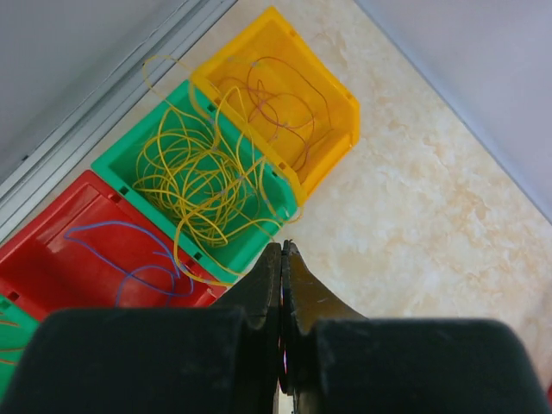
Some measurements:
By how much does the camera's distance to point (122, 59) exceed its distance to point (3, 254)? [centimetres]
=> 13.6
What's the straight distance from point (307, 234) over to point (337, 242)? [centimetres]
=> 4.5
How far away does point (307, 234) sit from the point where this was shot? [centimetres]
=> 43.8
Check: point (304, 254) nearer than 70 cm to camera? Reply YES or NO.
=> YES
